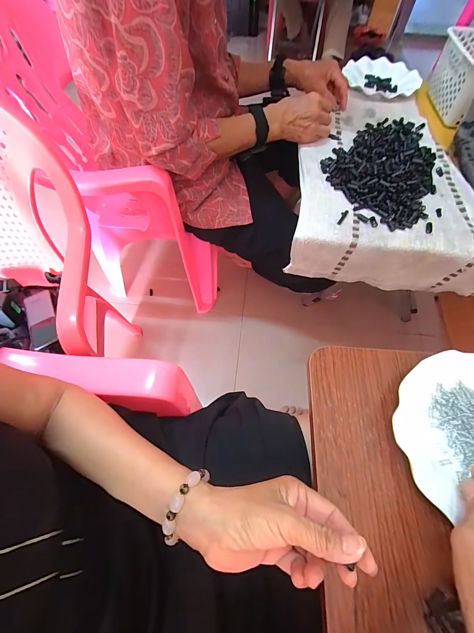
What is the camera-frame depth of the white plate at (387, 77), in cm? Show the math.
Opposite edges: (341, 70), (422, 83)
True size across the line of sight: about 19.5 cm
Size in the image = sqrt((422 - 341)^2 + (83 - 70)^2) = 82 px
Focal length: about 280 px
Depth = focal length * true size / size in the image = 280 * 19.5 / 82 = 66.6 cm
